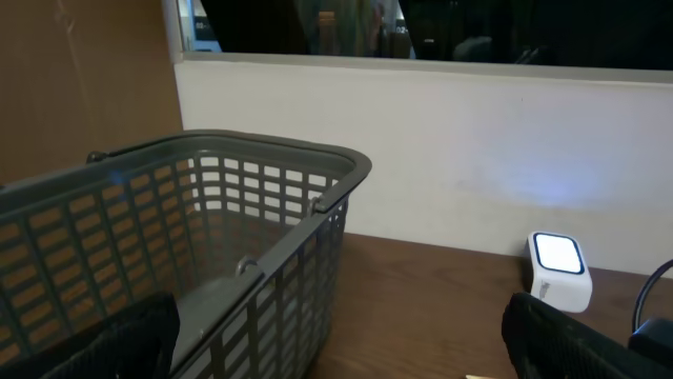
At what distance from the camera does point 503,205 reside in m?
0.67

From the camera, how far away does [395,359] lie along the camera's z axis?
46.9cm

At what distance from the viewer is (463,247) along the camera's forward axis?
72.8 centimetres

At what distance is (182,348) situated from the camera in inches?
5.92

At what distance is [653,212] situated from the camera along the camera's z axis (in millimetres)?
619

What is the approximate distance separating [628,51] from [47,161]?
3.110 feet

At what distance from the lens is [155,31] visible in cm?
65.4

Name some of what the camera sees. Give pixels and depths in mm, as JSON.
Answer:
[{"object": "wall", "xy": [547, 190], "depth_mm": 643}, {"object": "scanner", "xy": [556, 271], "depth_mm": 559}]

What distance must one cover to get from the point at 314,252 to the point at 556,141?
523 millimetres

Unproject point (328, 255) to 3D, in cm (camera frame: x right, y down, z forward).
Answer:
(-1.1, 6.9, 36.5)

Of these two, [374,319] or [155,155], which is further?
[374,319]

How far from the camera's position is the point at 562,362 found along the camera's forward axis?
0.238 ft

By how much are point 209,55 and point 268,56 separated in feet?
0.43

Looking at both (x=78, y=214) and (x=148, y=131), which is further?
(x=148, y=131)

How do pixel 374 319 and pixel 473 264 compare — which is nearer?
pixel 374 319

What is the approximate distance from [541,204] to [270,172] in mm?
520

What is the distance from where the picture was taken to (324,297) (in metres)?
0.39

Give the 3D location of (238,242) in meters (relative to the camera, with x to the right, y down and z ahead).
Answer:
(-0.156, 0.081, 0.529)
